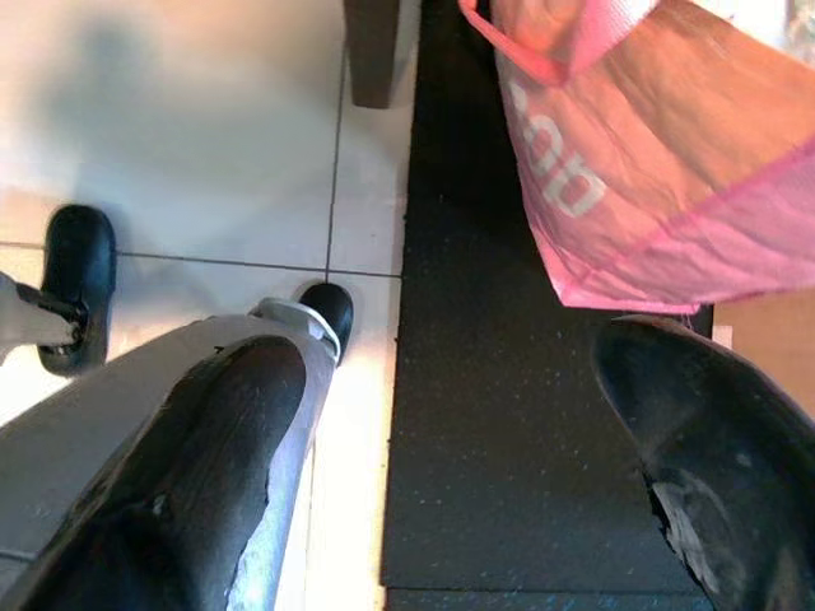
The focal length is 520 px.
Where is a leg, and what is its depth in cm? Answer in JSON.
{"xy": [372, 19], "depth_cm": 42.2}
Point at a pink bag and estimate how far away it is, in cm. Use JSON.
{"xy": [664, 127], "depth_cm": 26.3}
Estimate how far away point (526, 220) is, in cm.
60.6
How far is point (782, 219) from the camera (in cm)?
26.3
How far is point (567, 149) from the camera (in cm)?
33.6
